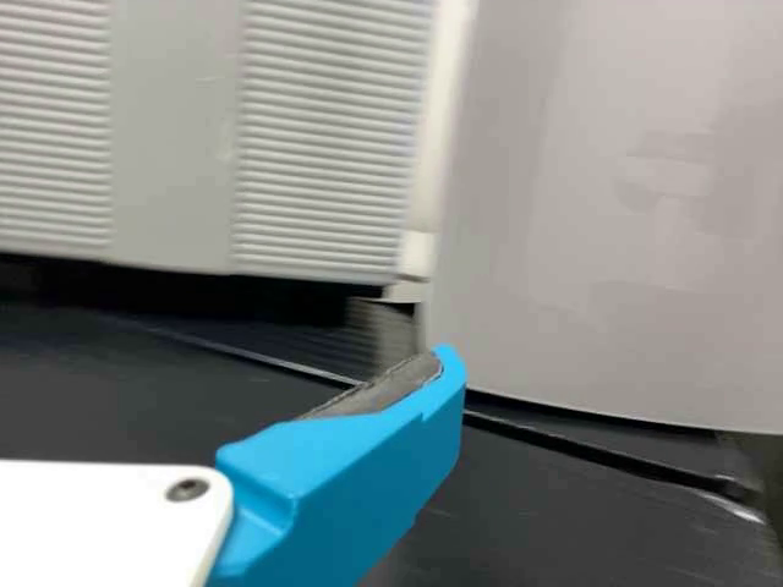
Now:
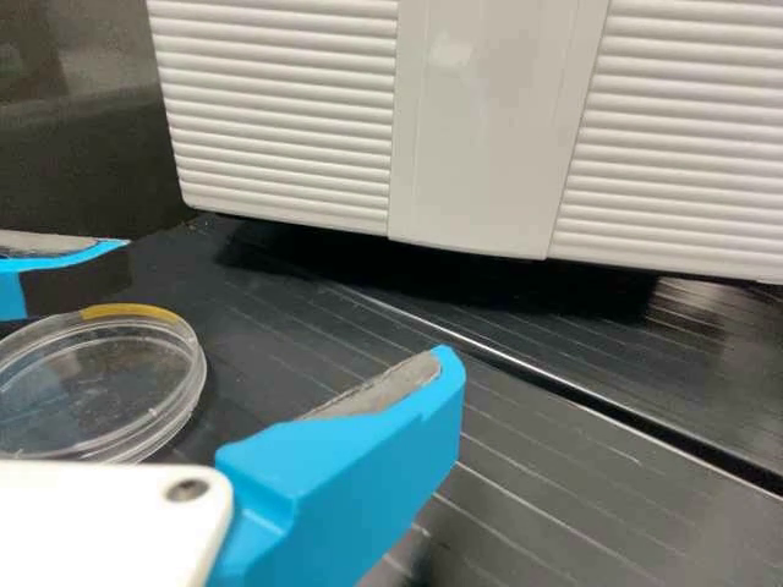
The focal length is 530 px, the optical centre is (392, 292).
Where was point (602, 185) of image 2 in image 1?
[258, 216]
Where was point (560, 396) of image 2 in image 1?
[230, 357]
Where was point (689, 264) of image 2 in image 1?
[327, 271]
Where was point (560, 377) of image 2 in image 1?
[236, 348]
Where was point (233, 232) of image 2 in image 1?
out of view
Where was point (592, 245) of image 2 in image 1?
[261, 259]
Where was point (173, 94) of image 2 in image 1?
out of view
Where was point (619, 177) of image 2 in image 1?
[268, 211]
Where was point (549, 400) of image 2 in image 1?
[220, 359]
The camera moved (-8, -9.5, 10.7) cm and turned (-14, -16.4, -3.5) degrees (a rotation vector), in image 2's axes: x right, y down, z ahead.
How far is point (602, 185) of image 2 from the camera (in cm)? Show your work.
In image 1: (258, 216)
Lens distortion: small
Without the rotation = (258, 216) rotated by (14, 16.4, 3.5) degrees = (419, 76)
Parallax in x = 419 - 602 = -183 px
Pixels from centre = 419 - 392 = 27 px
Depth = (focal length * move right - pixels from centre * move ahead) / parallax = (530 * (-8) - 27 * 10.7) / (-183) = (-4240 - 288.9) / (-183) = -4528.9 / (-183) = 24.7 cm
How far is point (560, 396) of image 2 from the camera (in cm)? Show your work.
In image 1: (230, 357)
Lens distortion: small
Without the rotation = (230, 357) rotated by (14, 16.4, 3.5) degrees = (387, 221)
Parallax in y = 221 - 396 = -175 px
Pixels from centre = 221 - 292 = -71 px
Depth = (focal length * move down - pixels from centre * move ahead) / parallax = (530 * (-9.5) - (-71) * 10.7) / (-175) = (-5035 - (-759.7)) / (-175) = -4275.3 / (-175) = 24.4 cm
